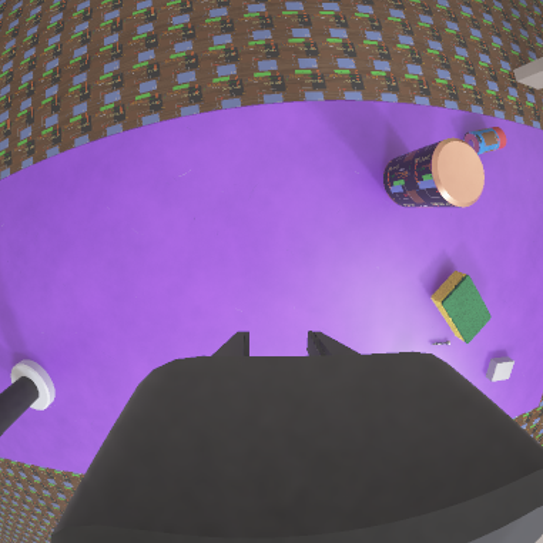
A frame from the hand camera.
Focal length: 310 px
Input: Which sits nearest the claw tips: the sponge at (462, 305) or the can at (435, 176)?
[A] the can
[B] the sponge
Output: A
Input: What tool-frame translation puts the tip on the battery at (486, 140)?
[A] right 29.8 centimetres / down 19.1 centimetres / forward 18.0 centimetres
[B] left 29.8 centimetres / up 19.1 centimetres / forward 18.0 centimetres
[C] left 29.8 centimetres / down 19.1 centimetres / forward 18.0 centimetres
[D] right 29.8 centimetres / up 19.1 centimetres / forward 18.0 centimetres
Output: D
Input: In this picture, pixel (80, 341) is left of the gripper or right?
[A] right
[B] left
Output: B
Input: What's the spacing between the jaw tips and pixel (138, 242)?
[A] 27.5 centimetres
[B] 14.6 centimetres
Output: A
